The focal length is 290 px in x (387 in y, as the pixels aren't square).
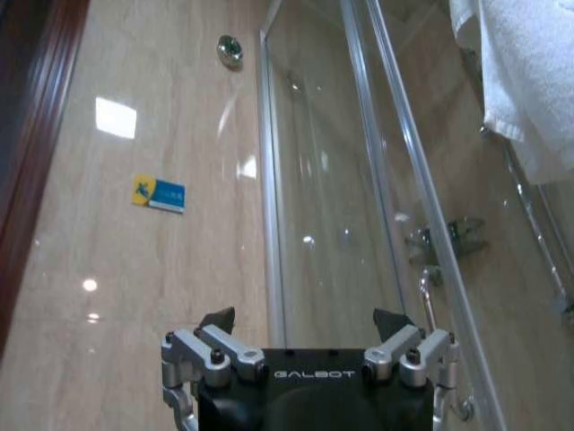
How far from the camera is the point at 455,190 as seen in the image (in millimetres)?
1274

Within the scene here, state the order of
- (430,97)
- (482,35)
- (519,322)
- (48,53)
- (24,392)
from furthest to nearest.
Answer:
(430,97) → (519,322) → (48,53) → (24,392) → (482,35)

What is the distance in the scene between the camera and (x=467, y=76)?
1275 mm

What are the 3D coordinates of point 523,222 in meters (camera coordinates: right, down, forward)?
(0.846, 0.010, 1.034)

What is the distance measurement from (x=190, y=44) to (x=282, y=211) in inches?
20.67

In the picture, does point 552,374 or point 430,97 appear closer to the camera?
point 552,374

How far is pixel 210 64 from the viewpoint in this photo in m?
0.98

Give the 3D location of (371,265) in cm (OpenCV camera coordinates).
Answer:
(15.7, 6.5, 54.6)

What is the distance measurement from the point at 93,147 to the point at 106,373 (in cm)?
39.2

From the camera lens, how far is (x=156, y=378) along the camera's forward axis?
2.004 ft

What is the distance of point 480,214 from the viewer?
117.5cm

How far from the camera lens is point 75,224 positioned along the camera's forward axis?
2.035 ft

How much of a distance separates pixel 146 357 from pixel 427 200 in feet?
1.95

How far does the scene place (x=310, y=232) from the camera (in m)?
0.75

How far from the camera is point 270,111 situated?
1.02m

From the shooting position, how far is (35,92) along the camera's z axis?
652 millimetres

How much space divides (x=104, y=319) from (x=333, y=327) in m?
0.47

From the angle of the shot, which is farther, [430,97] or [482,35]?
[430,97]

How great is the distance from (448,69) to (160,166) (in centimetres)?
129.2

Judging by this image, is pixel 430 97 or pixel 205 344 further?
pixel 430 97

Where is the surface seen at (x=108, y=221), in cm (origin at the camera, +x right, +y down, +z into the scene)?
(-40.8, 0.5, 65.7)

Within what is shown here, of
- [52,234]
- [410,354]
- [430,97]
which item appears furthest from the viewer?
[430,97]

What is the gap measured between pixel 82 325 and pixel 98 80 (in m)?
0.47
